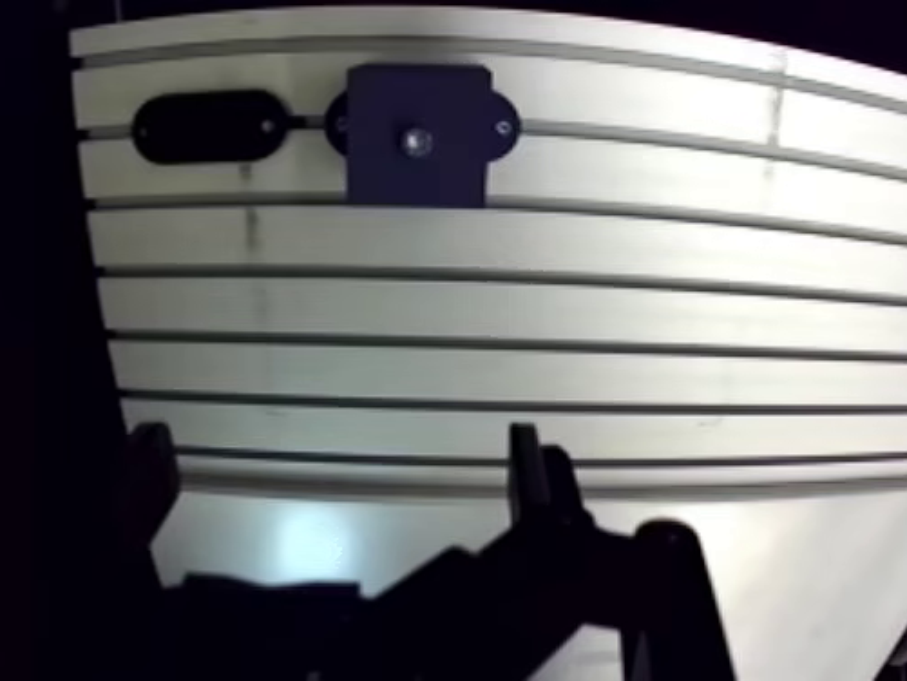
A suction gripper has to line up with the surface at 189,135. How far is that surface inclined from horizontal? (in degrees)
7
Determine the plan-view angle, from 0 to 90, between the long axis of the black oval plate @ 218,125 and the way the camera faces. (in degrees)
84
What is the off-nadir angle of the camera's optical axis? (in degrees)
25
